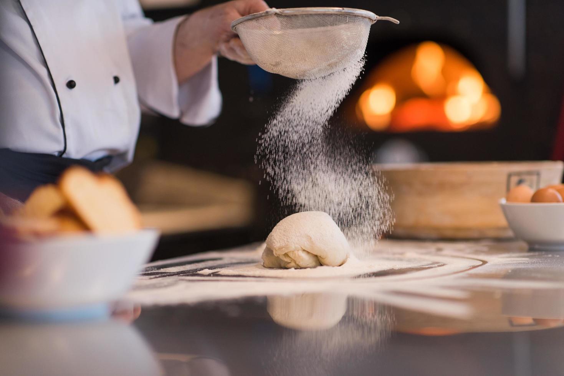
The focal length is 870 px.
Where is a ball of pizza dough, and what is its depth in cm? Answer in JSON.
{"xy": [306, 242], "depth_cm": 111.7}
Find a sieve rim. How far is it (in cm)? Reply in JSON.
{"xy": [305, 12], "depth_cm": 113.8}
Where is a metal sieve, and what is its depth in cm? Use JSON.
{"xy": [305, 39], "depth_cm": 116.6}
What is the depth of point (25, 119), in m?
1.28
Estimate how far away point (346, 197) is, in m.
1.28
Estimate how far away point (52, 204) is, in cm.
80.0
